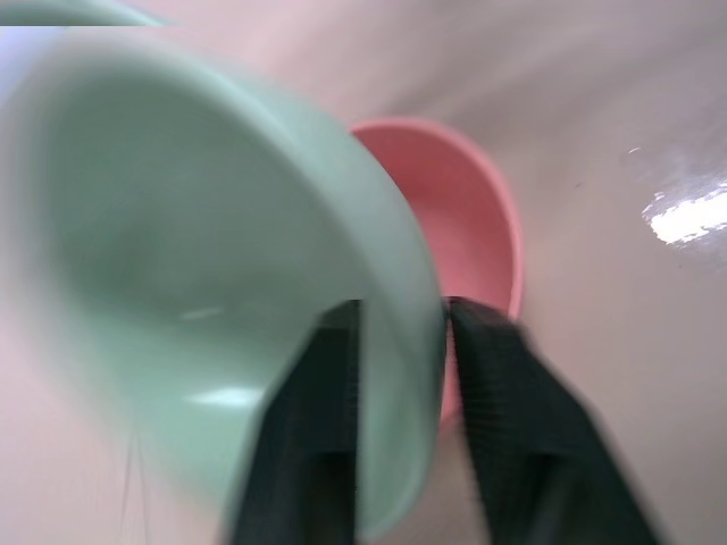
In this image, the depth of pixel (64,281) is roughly 6.1 inches.
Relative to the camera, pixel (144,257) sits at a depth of 5.9 inches.
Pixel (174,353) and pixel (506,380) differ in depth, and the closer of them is pixel (506,380).
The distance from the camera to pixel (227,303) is 6.2 inches.
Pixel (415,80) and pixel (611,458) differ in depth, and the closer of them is pixel (611,458).
